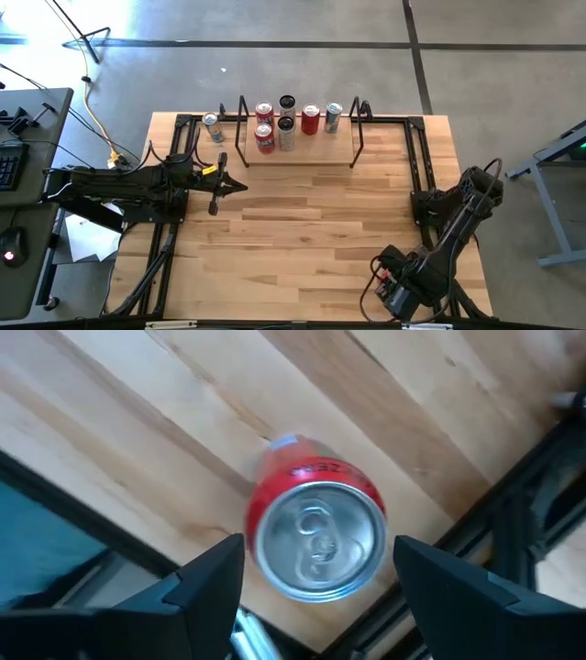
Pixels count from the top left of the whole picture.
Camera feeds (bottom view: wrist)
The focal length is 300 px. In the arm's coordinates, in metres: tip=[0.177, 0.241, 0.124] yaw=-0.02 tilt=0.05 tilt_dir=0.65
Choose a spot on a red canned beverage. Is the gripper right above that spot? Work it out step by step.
Red canned beverage: pixel (316, 541)
Going straight down, the gripper lands at: (323, 532)
Error right in the picture ≈ -0.003 m
Error up in the picture ≈ -0.004 m
Picture right, in the arm's axes = (cos(yaw), sin(yaw)) = (cos(-0.02), sin(-0.02)) = (1.000, -0.020)
Picture up, in the arm's axes = (-sin(yaw), cos(yaw)) = (0.020, 1.000)
Move = error right × picture right + error up × picture up = -0.003 × (1.000, -0.020) + (-0.004) × (0.020, 1.000) = (-0.003, -0.004) m
Goal = tip + move = (0.177, 0.241) + (-0.003, -0.004) = (0.174, 0.237) m
Distance to move = √((-0.003)² + (-0.004)²) = 0.005 m
Lined up (within 0.02 m)? 0.005 < 0.02, so yes
